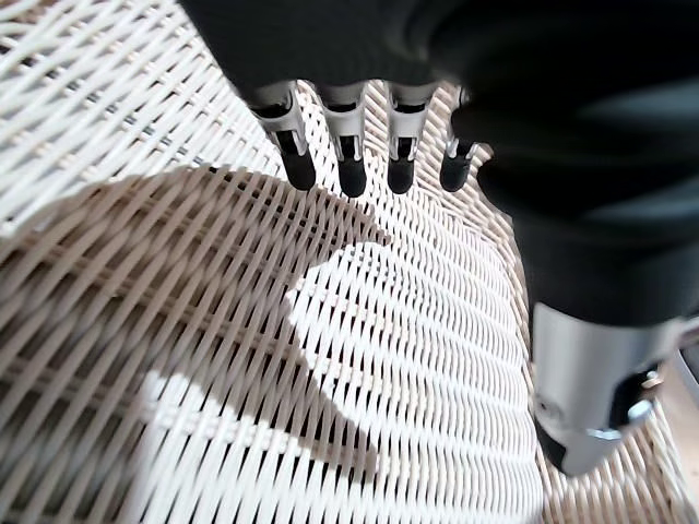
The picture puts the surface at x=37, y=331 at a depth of 7.9 centimetres.
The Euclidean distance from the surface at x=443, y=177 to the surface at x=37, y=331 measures 14.2 centimetres.
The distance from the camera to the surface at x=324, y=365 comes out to 12.4 centimetres.
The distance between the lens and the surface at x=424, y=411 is 14.8 centimetres.
